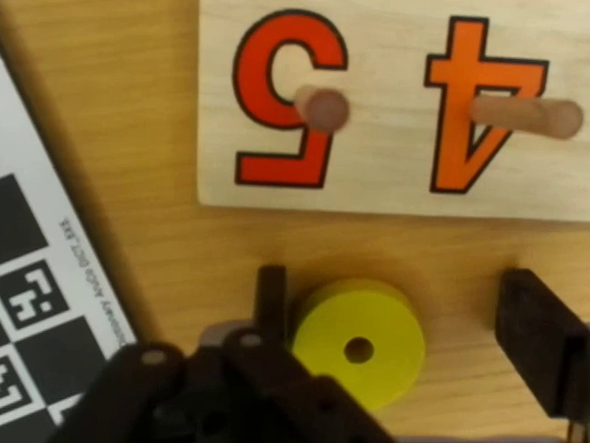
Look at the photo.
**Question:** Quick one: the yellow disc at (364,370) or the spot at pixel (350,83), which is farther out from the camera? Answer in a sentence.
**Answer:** As for the spot at pixel (350,83) and the yellow disc at (364,370), the farther away is the yellow disc at (364,370).

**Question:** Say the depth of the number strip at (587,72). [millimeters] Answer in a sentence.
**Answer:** The range from the camera to the number strip at (587,72) is 144 mm.

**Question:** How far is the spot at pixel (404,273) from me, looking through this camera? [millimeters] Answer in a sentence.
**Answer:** The depth of the spot at pixel (404,273) is 167 mm.

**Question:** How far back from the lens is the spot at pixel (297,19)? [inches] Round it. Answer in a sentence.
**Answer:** The spot at pixel (297,19) has a depth from the camera of 5 in.

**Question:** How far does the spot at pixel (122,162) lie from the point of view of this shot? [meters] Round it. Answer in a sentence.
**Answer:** In this image, the depth of the spot at pixel (122,162) is roughly 0.16 m.

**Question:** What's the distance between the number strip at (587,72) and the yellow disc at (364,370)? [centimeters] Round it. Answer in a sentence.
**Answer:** The real-world distance between the number strip at (587,72) and the yellow disc at (364,370) is approximately 9 cm.

